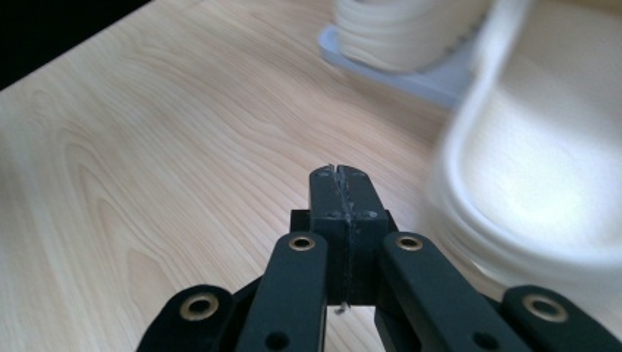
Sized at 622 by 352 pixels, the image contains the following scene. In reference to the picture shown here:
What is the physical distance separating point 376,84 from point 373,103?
0.020m

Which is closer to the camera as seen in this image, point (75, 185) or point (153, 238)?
point (153, 238)

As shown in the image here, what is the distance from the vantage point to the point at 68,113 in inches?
12.16

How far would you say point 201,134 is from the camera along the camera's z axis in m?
0.254

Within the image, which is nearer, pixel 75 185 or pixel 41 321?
pixel 41 321

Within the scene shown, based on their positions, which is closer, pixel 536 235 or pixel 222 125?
pixel 536 235

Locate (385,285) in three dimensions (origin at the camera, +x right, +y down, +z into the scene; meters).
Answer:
(0.017, 0.024, 0.070)

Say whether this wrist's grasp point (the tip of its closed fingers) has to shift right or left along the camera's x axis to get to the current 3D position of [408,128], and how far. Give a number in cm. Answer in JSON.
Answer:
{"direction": "right", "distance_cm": 5.7}

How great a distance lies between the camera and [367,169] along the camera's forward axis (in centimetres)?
20.3

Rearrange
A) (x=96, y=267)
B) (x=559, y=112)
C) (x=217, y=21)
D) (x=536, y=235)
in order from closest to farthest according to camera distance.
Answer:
1. (x=536, y=235)
2. (x=559, y=112)
3. (x=96, y=267)
4. (x=217, y=21)

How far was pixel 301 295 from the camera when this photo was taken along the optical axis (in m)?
0.055

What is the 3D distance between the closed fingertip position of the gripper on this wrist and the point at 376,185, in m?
0.089

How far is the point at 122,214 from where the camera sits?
22.4 centimetres

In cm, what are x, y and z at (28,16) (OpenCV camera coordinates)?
(-33.9, -19.1, 38.3)

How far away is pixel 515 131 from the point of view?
0.181 meters

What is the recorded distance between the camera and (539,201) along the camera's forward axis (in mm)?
166

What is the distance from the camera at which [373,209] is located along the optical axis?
0.249ft

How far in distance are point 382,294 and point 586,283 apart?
12.8cm

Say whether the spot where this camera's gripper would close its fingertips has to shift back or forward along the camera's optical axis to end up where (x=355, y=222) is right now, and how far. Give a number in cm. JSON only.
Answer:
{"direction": "back", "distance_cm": 4.0}

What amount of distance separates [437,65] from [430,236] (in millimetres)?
128

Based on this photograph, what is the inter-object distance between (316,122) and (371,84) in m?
0.054

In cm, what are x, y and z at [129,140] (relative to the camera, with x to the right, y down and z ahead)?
(-15.2, -3.0, 26.8)

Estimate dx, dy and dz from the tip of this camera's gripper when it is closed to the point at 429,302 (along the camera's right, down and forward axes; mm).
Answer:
(11, 14, -61)

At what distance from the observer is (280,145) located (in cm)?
22.9

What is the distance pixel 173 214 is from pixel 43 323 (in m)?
0.095

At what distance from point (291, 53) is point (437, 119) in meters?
0.147

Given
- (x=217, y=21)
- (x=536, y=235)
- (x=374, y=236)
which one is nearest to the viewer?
(x=374, y=236)
